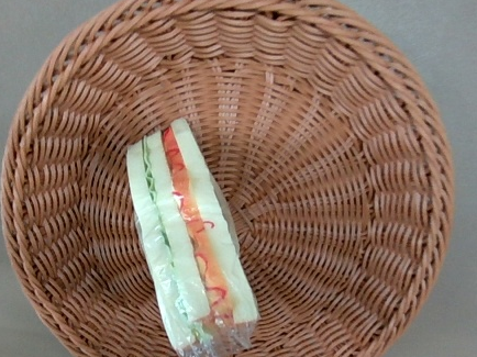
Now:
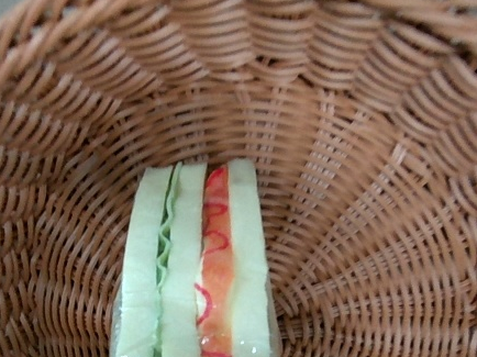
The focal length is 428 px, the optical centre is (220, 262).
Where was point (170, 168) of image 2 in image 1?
[141, 141]
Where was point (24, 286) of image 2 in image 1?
[87, 250]
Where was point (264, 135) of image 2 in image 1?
[188, 100]
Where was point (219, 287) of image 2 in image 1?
[183, 187]
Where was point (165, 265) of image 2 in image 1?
[154, 190]
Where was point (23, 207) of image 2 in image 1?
[69, 200]
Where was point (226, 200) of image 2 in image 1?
[176, 145]
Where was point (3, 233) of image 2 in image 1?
[63, 219]
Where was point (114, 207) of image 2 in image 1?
[119, 178]
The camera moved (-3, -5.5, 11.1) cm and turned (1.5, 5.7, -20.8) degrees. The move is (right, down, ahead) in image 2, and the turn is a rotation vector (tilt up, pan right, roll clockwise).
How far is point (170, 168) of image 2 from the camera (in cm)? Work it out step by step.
Same point in image 1: (141, 141)
Lens distortion: small
Corrected for the turn = (141, 141) rotated by (-1.5, -5.7, 20.8) degrees = (145, 123)
Shift in y = 123 - 168 = -45 px
Pixels from centre = 123 - 262 = -139 px
Depth = (focal length · move down - pixels from centre · move ahead) / shift = (428 · (-5.5) - (-139) · 11.1) / (-45) = (-2354 - (-1542.9)) / (-45) = -811.1 / (-45) = 18.0 cm
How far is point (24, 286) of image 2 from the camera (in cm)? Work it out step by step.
Same point in image 1: (87, 250)
Lens distortion: small
Corrected for the turn = (87, 250) rotated by (-1.5, -5.7, 20.8) degrees = (51, 205)
Shift in y = 205 - 286 = -81 px
Pixels from centre = 205 - 262 = -57 px
Depth = (focal length · move down - pixels from centre · move ahead) / shift = (428 · (-5.5) - (-57) · 11.1) / (-81) = (-2354 - (-632.7)) / (-81) = -1721.3 / (-81) = 21.3 cm
